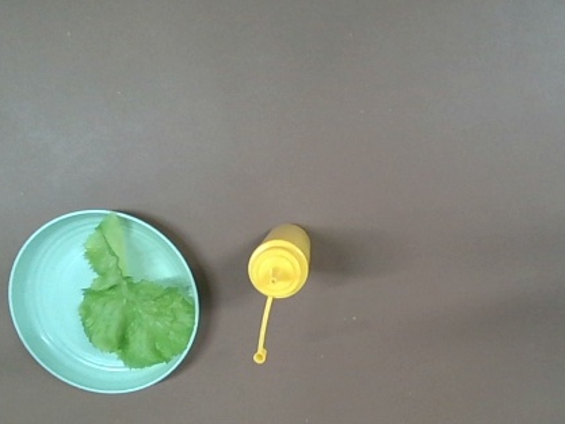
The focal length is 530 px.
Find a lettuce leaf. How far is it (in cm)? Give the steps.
Position in the image: (140, 320)
Edge pixels: (85, 256), (173, 357)
Apparent span = √((173 - 85)² + (357 - 256)²) = 134 px
Actual span ≈ 14.1 cm
Distance from the camera = focal length × actual span / apparent span = 530 × 14.1 / 134 = 55.8 cm
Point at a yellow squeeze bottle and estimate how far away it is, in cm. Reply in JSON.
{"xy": [278, 266], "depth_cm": 41.4}
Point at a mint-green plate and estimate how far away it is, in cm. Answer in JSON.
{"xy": [49, 275], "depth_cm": 55.8}
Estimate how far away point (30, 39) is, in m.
0.517
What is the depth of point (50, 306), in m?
0.567
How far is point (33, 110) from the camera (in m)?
0.531
